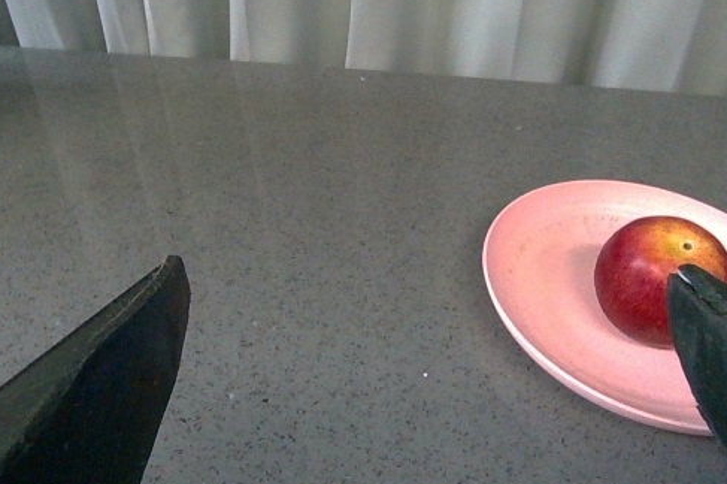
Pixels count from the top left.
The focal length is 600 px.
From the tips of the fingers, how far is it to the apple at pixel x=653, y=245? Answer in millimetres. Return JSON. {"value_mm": 312}
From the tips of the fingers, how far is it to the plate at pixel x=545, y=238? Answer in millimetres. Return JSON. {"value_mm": 392}
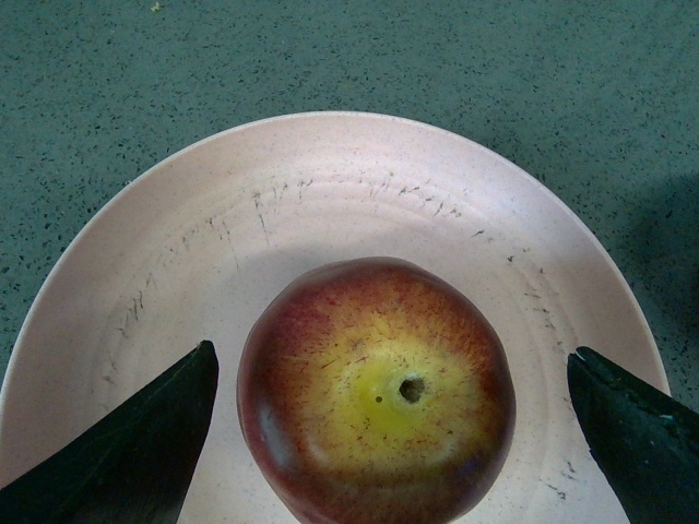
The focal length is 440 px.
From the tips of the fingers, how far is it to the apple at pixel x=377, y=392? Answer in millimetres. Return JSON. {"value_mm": 8}
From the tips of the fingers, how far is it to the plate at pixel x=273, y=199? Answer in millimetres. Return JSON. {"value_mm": 118}
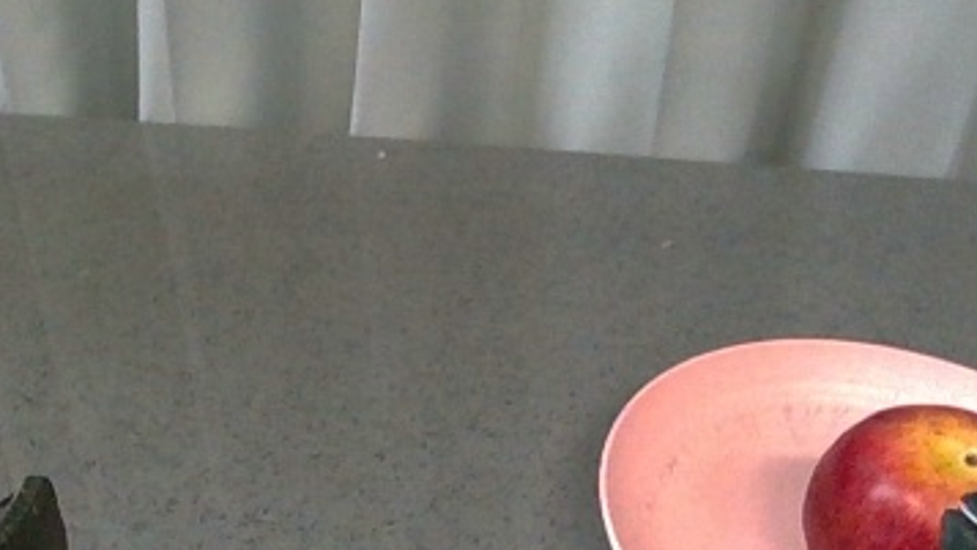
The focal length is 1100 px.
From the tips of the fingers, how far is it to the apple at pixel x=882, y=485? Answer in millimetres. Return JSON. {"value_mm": 310}
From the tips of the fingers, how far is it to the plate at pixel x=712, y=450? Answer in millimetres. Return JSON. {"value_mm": 392}
